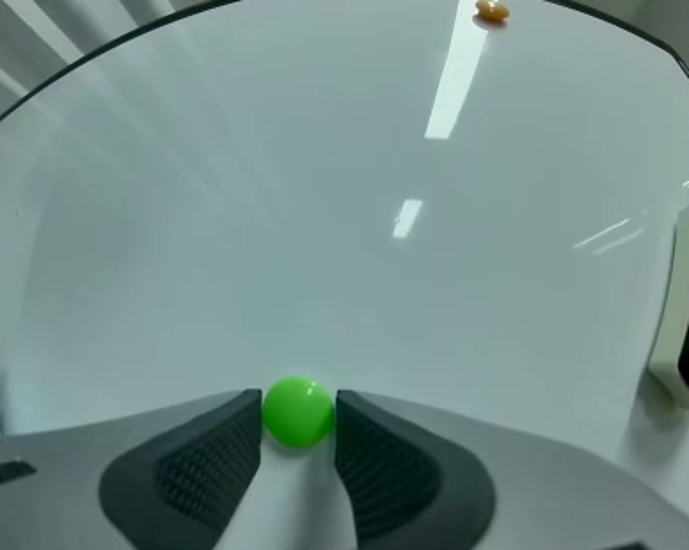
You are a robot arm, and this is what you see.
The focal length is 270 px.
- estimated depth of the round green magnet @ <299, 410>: 109 millimeters
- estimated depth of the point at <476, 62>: 149 millimeters
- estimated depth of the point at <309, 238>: 126 millimeters
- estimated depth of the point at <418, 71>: 148 millimeters
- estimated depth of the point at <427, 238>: 124 millimeters
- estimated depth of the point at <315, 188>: 132 millimeters
